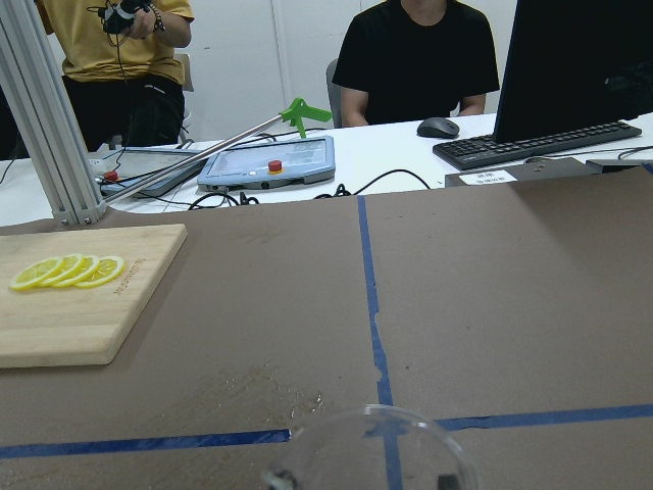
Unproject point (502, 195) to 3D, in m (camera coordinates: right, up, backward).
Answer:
(0.234, 0.064, -0.631)

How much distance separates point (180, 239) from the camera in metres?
0.59

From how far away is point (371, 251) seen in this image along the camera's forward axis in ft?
1.77

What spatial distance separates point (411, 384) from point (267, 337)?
13.8cm

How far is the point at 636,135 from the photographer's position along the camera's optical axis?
1.05m

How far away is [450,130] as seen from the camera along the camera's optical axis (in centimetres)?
115.7

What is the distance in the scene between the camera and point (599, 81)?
701 millimetres

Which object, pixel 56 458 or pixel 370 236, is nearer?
pixel 56 458

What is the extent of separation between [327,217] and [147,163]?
2.187 ft

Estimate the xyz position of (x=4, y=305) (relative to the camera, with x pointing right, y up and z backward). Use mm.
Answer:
(-333, -64, -485)

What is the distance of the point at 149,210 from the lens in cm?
96.0

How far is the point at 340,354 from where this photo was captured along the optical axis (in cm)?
40.2

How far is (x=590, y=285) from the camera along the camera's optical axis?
1.481ft

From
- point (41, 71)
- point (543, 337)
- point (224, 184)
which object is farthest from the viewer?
point (224, 184)

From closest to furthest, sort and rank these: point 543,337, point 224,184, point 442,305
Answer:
1. point 543,337
2. point 442,305
3. point 224,184

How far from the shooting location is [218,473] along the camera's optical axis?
12.40 inches

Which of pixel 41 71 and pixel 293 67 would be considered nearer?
pixel 41 71

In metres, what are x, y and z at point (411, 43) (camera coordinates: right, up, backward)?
(0.258, 0.614, -1.448)

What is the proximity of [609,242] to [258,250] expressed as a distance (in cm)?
39.3

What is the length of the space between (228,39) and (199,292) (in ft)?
7.07

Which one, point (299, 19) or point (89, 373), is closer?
point (89, 373)

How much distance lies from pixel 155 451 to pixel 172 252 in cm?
27.7

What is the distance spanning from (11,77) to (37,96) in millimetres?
33
